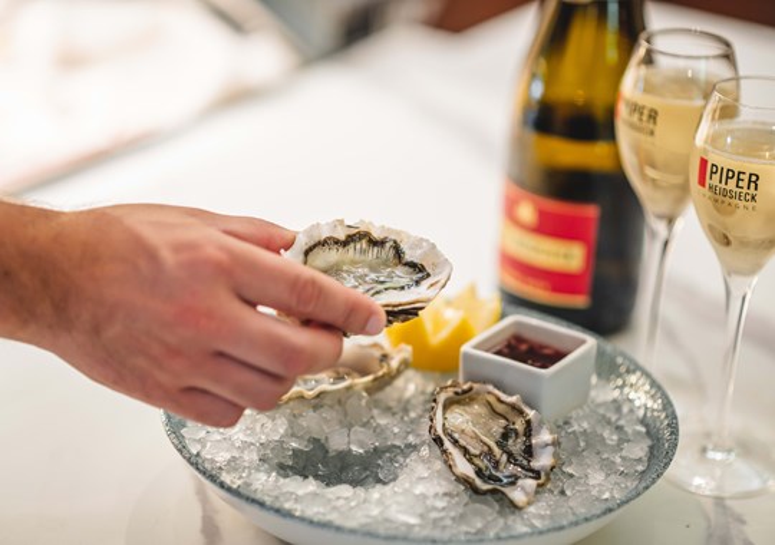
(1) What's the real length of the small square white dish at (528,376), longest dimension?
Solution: It's 6.9 centimeters long.
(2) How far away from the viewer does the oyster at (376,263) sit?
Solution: The depth is 77.4 centimeters.
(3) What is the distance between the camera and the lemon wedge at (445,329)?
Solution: 89.0 centimeters or so.
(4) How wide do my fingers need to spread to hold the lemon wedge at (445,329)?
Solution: Roughly 3.8 centimeters.
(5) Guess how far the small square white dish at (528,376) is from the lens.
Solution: The camera is 80.6 centimeters from the small square white dish at (528,376).
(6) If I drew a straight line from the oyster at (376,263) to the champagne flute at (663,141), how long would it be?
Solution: I get 20.9 centimeters.
